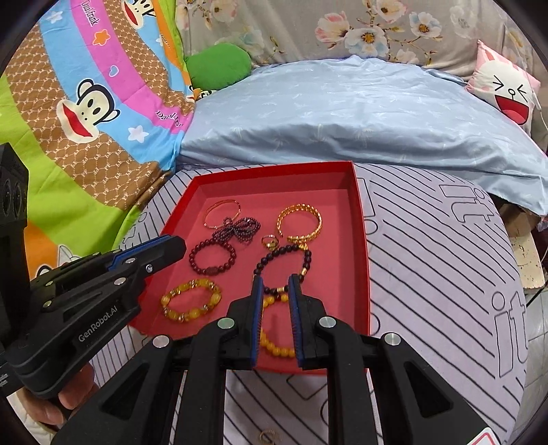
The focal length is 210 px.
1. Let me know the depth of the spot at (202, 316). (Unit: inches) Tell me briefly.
Estimated at 8.5 inches.
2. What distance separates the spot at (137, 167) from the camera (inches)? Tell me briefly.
Its depth is about 17.1 inches.
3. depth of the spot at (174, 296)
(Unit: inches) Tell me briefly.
I'd say 9.4 inches.
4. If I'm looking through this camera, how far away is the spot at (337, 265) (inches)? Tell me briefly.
8.7 inches or so.
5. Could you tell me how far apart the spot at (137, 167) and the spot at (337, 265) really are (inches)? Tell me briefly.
19.9 inches
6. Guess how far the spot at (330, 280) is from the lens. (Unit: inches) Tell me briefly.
That's 8.3 inches.
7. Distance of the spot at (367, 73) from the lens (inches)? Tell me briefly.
24.1 inches or so.
